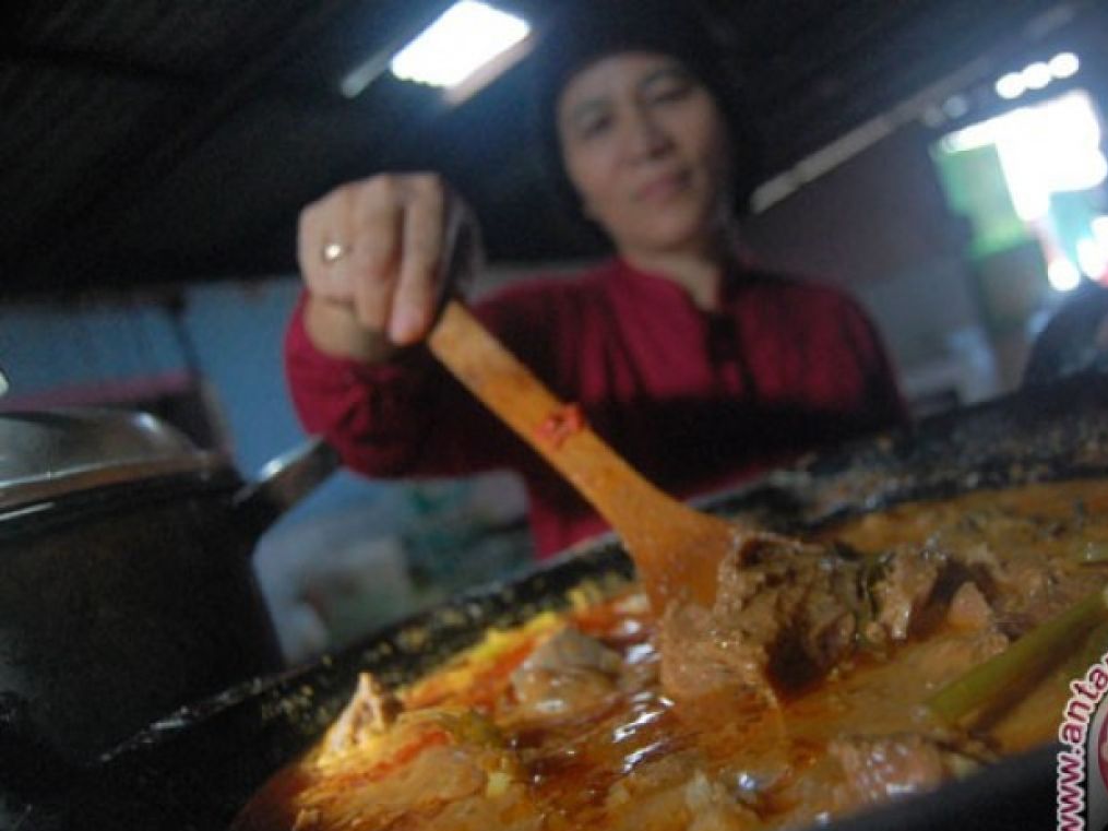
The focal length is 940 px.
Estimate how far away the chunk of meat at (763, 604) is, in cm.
40.3
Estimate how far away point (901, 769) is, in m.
0.262
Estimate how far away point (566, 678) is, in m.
0.444
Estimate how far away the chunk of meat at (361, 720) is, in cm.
43.9
